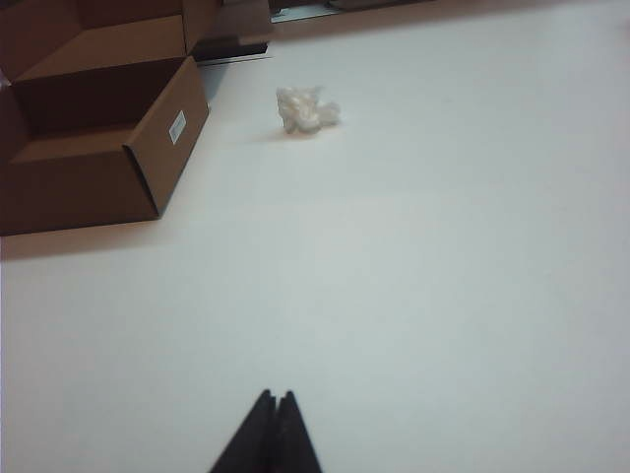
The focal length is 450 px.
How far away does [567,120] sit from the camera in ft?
1.200

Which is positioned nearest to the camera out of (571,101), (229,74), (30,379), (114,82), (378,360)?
(378,360)

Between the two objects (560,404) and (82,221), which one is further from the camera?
(82,221)

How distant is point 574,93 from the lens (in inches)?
15.67

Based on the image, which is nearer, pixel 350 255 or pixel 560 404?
pixel 560 404

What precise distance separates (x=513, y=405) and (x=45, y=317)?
10.61 inches

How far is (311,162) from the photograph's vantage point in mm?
377

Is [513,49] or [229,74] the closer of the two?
[513,49]

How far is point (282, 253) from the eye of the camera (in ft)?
0.964

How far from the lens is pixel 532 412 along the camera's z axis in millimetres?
194

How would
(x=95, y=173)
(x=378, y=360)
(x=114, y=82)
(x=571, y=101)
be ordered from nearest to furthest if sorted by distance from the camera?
(x=378, y=360) → (x=95, y=173) → (x=571, y=101) → (x=114, y=82)

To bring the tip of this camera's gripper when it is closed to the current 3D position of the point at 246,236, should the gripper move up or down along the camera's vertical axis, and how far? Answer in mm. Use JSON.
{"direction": "up", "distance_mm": 36}

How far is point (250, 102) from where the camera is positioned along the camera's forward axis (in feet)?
1.597

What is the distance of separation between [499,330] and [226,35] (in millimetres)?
616

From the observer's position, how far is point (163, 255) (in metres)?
0.310

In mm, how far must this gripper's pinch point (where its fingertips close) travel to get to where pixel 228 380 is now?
141

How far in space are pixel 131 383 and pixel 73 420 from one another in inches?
1.20

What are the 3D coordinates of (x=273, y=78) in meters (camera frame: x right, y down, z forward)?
(-0.056, -0.186, 0.533)

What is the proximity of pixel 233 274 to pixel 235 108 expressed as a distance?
0.838 ft

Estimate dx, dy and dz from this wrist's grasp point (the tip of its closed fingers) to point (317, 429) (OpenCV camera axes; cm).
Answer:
(0.7, 5.0, 10.6)

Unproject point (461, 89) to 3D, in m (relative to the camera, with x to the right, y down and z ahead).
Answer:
(0.137, -0.142, 0.438)

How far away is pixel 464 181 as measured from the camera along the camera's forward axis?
12.77 inches

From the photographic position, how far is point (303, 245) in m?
0.297

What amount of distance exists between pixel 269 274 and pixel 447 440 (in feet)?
0.459

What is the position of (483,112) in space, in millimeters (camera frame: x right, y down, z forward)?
(144, -108, 396)

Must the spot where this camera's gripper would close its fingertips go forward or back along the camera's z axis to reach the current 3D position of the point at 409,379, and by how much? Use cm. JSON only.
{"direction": "forward", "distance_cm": 11.8}

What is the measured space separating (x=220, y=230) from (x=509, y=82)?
1.023 feet
